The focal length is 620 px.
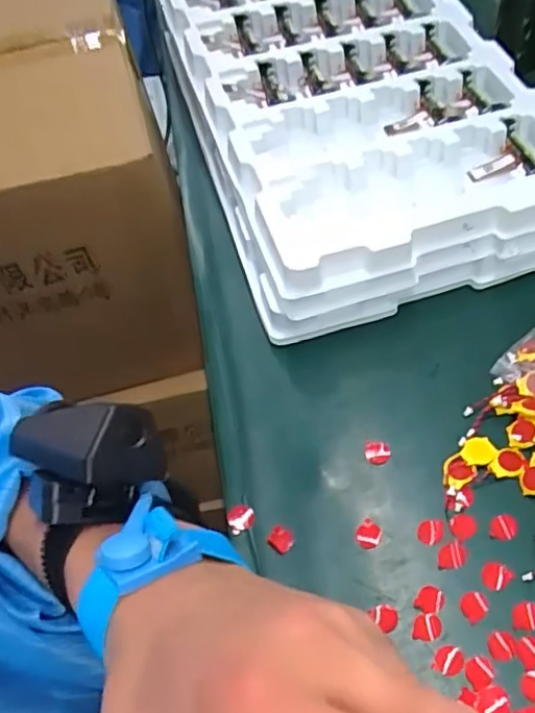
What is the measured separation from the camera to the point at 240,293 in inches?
19.04

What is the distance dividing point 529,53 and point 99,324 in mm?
465

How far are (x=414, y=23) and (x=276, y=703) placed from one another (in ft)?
1.900

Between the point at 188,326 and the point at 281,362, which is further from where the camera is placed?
the point at 188,326

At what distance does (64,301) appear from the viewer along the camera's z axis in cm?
61.6

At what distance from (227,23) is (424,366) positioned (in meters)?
0.371

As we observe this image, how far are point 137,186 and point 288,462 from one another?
10.44 inches

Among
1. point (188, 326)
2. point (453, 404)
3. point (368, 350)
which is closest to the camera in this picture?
point (453, 404)

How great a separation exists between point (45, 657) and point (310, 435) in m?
0.208

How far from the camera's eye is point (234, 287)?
0.491 m

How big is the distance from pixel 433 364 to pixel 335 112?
0.728ft

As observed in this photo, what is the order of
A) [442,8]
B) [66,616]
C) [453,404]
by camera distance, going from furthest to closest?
[442,8] > [453,404] > [66,616]

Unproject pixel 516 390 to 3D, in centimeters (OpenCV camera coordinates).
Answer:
(16.5, 2.3, 39.0)

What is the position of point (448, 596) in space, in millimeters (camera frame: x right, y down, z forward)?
(104, 139, 330)

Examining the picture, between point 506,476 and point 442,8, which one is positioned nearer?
point 506,476

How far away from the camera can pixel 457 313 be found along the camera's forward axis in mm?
452

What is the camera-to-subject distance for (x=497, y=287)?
1.497 ft

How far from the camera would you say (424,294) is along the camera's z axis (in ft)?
1.509

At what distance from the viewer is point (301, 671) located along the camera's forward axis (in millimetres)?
143

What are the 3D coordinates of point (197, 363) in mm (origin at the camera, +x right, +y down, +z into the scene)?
(-73, 12, 706)

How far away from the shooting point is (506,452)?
37.1 cm

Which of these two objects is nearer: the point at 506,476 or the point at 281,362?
the point at 506,476

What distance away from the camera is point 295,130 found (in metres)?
0.517
